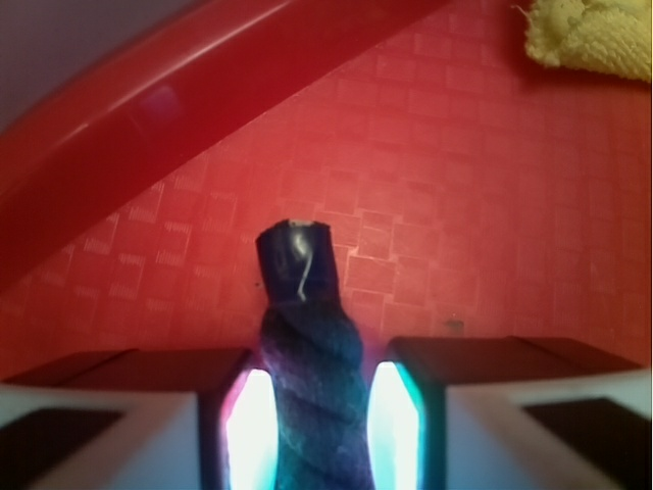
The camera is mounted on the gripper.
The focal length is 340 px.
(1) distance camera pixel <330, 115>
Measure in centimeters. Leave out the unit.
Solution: 7.7
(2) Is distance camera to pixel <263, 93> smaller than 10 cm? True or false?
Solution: True
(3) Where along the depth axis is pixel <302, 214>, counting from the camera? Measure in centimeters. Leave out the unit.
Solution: 7.5
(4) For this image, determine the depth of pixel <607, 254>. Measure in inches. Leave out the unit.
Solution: 2.9
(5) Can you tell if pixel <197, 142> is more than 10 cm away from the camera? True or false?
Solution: False
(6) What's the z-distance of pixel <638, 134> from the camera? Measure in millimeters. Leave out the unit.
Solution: 77
